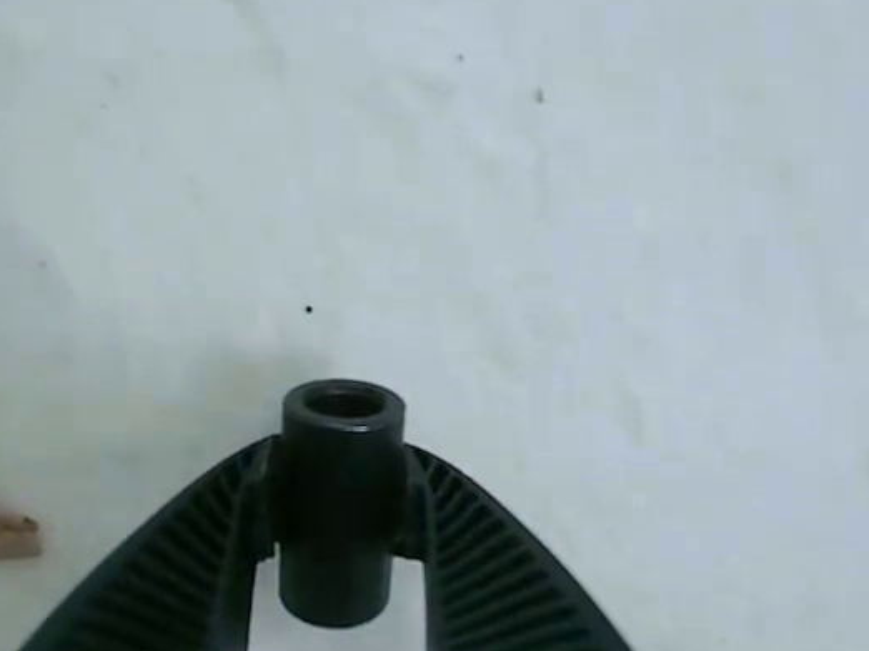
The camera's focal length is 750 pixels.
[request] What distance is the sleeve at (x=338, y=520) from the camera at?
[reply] Depth: 11.6 cm.
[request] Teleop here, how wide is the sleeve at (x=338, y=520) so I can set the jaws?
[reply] About 2.3 cm across.
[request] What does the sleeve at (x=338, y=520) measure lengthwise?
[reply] Around 4.1 cm long.
